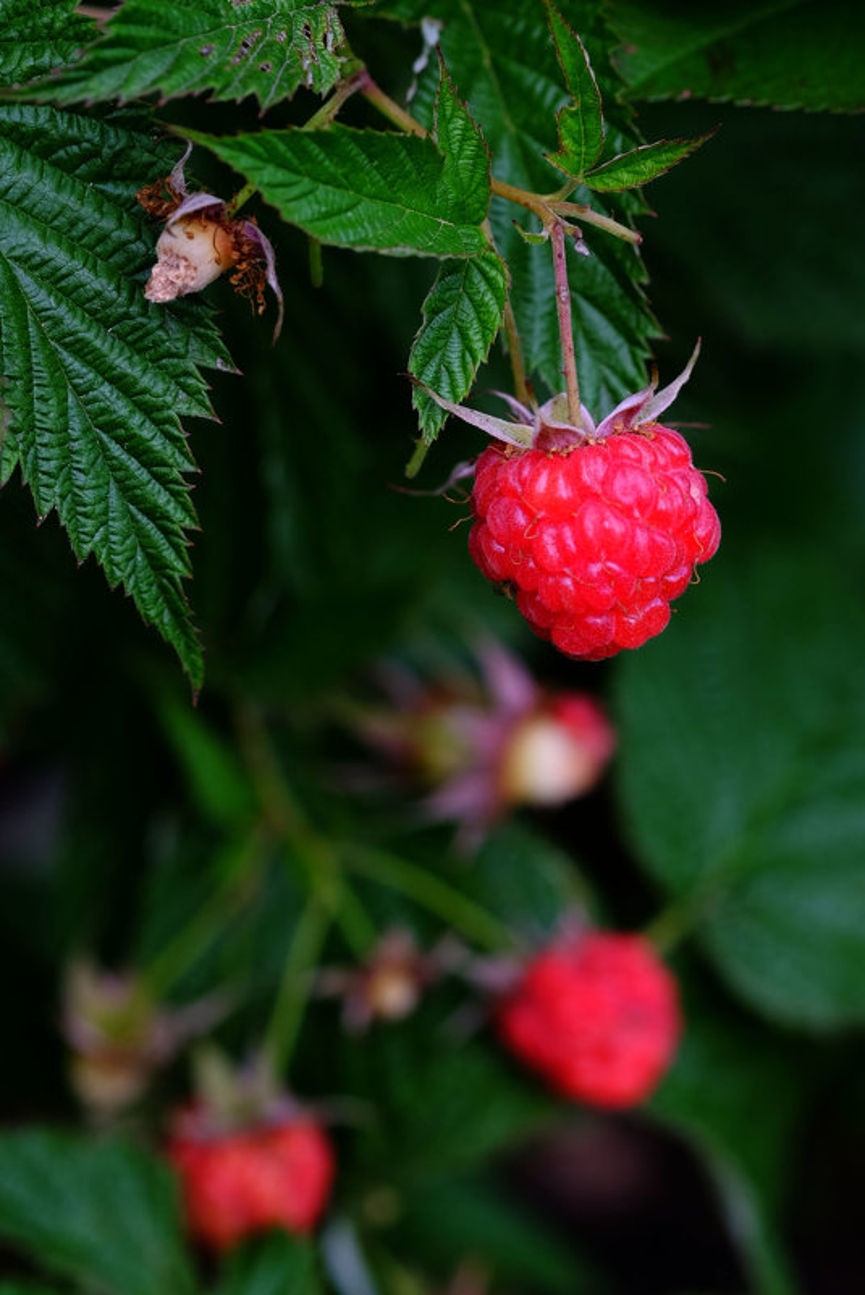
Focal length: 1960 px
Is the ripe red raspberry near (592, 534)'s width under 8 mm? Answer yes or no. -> no
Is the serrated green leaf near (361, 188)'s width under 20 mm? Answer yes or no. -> yes
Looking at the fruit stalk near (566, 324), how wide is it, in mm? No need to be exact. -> approx. 1 mm
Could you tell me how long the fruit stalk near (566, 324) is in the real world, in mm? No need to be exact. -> approx. 16 mm
